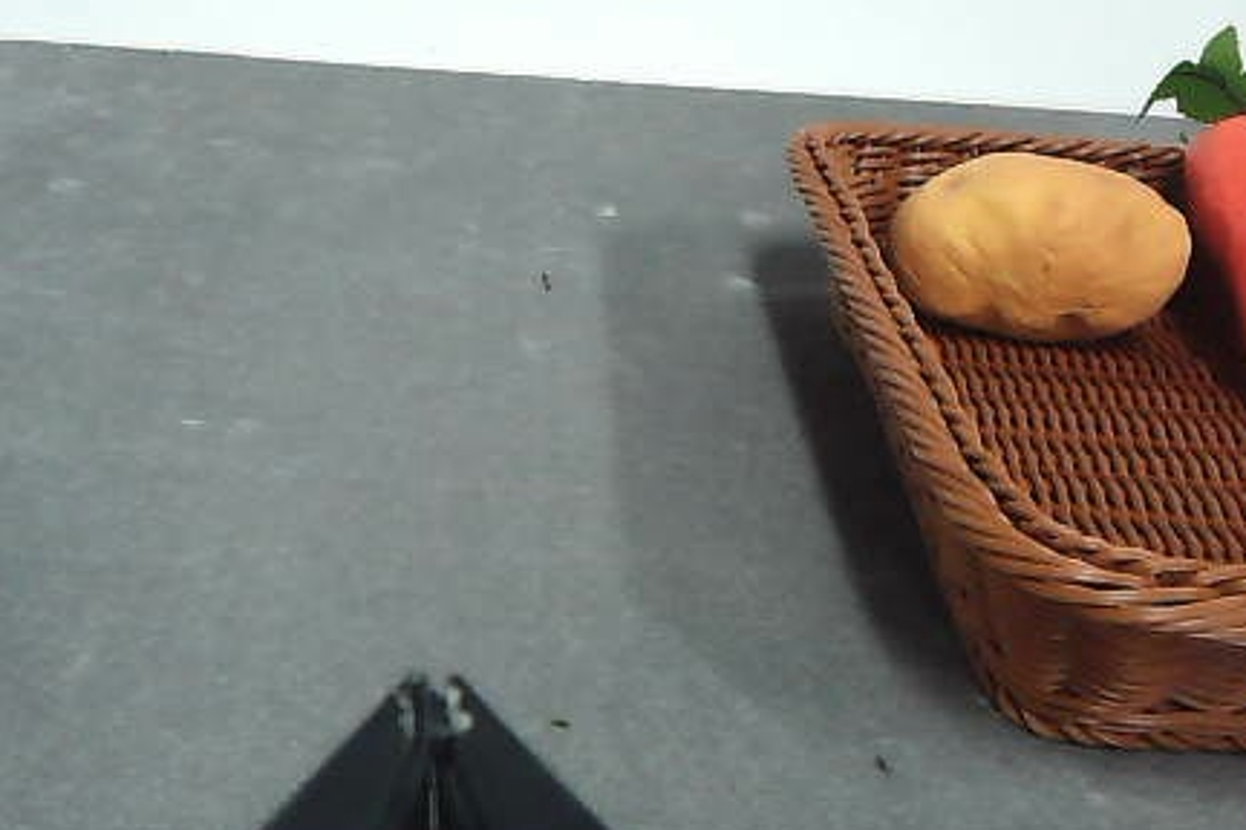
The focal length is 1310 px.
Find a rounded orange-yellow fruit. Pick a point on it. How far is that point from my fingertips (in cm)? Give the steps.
Where the fingertips would meet: pixel (433, 721), depth ≈ 13.3 cm
Rounded orange-yellow fruit: pixel (1039, 246), depth ≈ 42.6 cm
Forward = object depth - fingertip depth = 42.6 - 13.3 = 29.3 cm
Right of the fingertips ≈ 19.6 cm
Down from the fingertips ≈ -9.5 cm
Total distance = sqrt(forward^2 + right^2 + down^2) = sqrt(29.3^2 + 19.6^2 + (-9.5)^2) = 36.5 cm
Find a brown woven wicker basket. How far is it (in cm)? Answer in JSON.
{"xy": [1106, 600], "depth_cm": 25.4}
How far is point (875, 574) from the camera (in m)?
0.36
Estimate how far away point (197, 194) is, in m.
0.56
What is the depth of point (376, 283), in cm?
49.7
